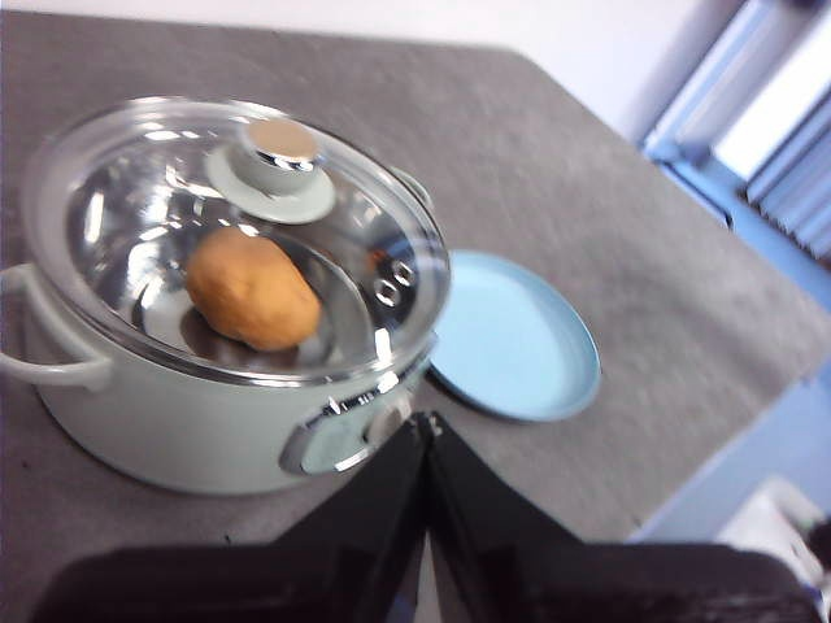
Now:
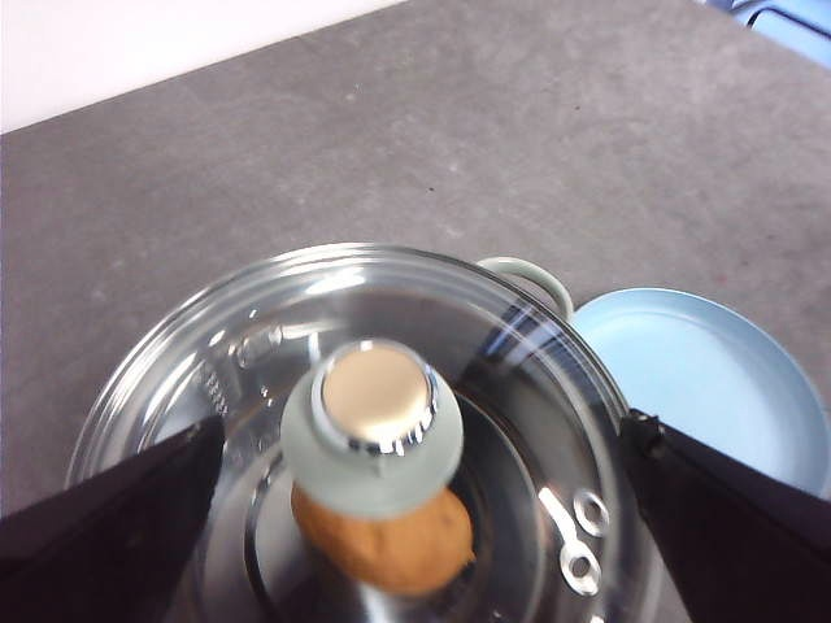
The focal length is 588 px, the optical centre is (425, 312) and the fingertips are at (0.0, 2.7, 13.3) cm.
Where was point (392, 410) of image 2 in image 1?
[288, 153]
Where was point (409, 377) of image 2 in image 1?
[304, 143]
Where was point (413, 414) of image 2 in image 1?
[300, 159]
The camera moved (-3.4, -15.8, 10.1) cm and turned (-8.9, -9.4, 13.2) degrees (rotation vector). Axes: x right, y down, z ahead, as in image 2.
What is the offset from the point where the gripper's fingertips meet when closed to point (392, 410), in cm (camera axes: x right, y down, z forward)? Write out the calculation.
Match in image 1: (288, 153)
Lens distortion: small
Corrected for the turn = (288, 153) rotated by (8.9, 9.4, -13.2) degrees = (338, 83)
Shift in y = 83 - 410 = -327 px
Pixels from centre = 83 - 312 = -229 px
Depth = (focal length * move down - pixels from centre * move ahead) / shift = (588 * (-15.8) - (-229) * 10.1) / (-327) = (-9290.4 - (-2312.9)) / (-327) = -6977.5 / (-327) = 21.3 cm
Right of the camera = (x - centre x) * depth / focal length = (392 - 425) * 21.3 / 588 = -1.2 cm
Down from the camera = (y - centre y) * depth / focal length = (410 - 312) * 21.3 / 588 = 3.6 cm
From the fingertips = (right, down, depth) - fingertips = (-1.2, 3.6, 21.3) - (0.0, 2.7, 13.3) = (-1.2, 0.9, 8.0) cm
Would closing now pinch that exact spot? no
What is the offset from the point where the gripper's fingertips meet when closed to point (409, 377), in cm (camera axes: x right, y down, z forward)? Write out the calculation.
Match in image 1: (304, 143)
Lens distortion: small
Corrected for the turn = (304, 143) rotated by (8.9, 9.4, -13.2) degrees = (351, 68)
Shift in y = 68 - 377 = -309 px
Pixels from centre = 68 - 312 = -244 px
Depth = (focal length * move down - pixels from centre * move ahead) / shift = (588 * (-15.8) - (-244) * 10.1) / (-309) = (-9290.4 - (-2464.4)) / (-309) = -6826 / (-309) = 22.1 cm
Right of the camera = (x - centre x) * depth / focal length = (409 - 425) * 22.1 / 588 = -0.6 cm
Down from the camera = (y - centre y) * depth / focal length = (377 - 312) * 22.1 / 588 = 2.4 cm
From the fingertips = (right, down, depth) - fingertips = (-0.6, 2.4, 22.1) - (0.0, 2.7, 13.3) = (-0.6, -0.3, 8.8) cm
Would closing now pinch that exact spot? no
